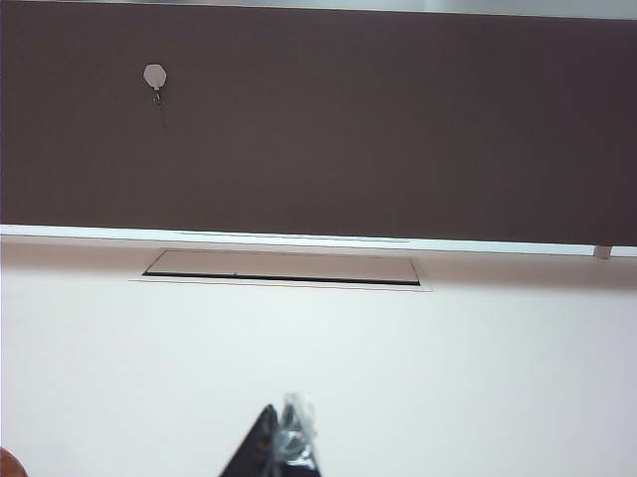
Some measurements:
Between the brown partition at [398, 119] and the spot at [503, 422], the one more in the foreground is the spot at [503, 422].
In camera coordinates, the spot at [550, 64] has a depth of 62.4 cm.
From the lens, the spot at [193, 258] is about 66.3 cm away.
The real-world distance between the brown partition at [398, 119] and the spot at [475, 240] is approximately 23.0 cm.
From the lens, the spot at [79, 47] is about 62.3 cm away.
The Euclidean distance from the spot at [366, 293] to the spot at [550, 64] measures 40.5 cm.
